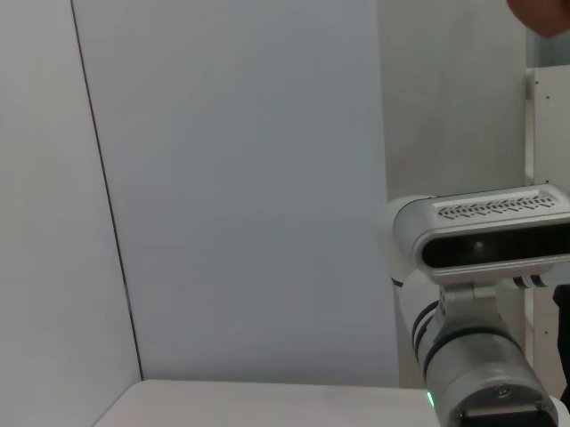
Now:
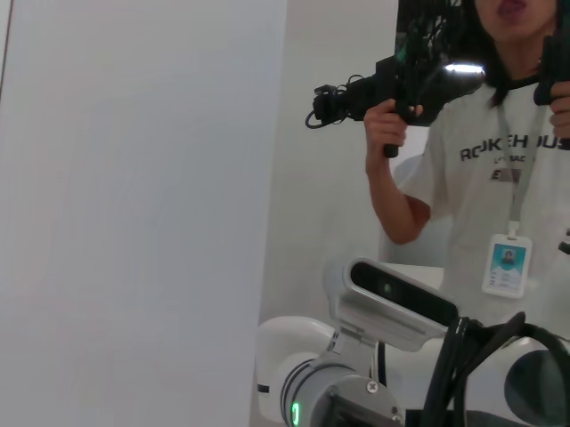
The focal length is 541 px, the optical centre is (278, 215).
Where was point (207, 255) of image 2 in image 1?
[319, 112]
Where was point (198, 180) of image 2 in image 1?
[293, 27]
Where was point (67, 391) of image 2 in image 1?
[211, 263]
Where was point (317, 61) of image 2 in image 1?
out of view
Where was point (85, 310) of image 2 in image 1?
[208, 188]
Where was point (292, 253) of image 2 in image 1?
[421, 76]
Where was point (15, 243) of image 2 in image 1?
[128, 132]
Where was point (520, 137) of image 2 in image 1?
out of view
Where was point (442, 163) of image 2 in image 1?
out of view
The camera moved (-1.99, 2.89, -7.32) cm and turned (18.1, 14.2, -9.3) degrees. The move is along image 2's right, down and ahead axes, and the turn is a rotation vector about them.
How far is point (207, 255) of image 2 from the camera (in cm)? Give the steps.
Same point in image 1: (319, 112)
Lens distortion: small
With the camera's turn undone = (319, 112) rotated by (-18.1, -14.2, 9.3) degrees = (186, 281)
Parallax in y = 281 - 255 = 26 px
Pixels from centre = 281 - 215 = 66 px
Depth = (focal length × move down - pixels from centre × move ahead) / parallax = (541 × 2.89 - 66 × (-7.32)) / 26 = (1563.49 - (-483.12)) / 26 = 2046.61 / 26 = 78.7 cm
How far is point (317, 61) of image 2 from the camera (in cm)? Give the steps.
Same point in image 1: out of view, so can't triangulate
Estimated depth ≈ 161.5 cm
